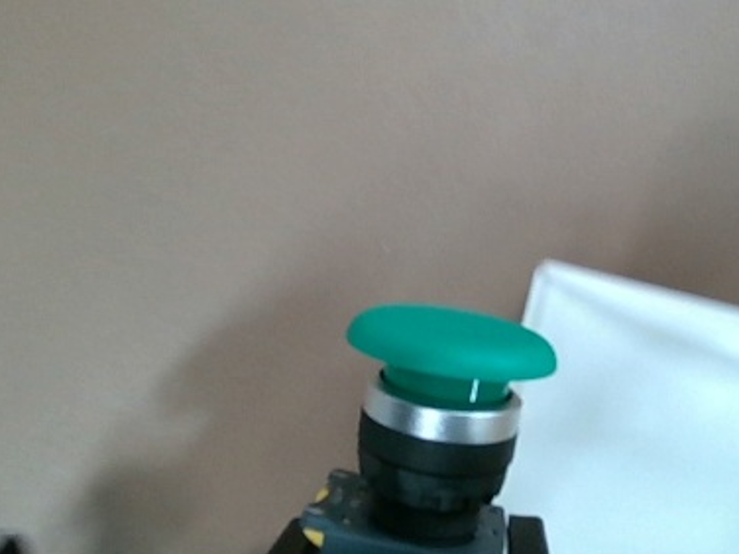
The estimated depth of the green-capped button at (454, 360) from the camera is 13.3 cm.
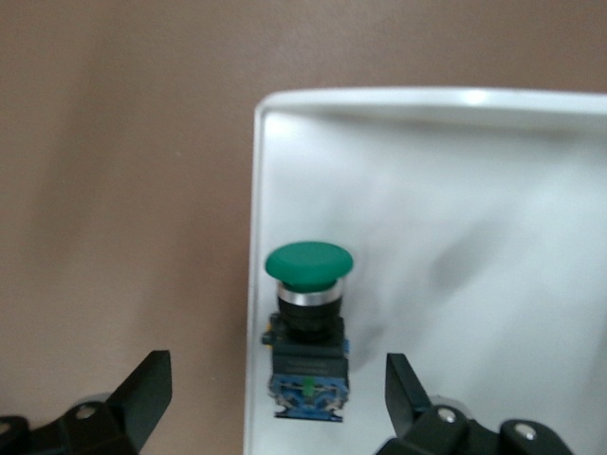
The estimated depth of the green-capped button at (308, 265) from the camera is 17.6 cm.
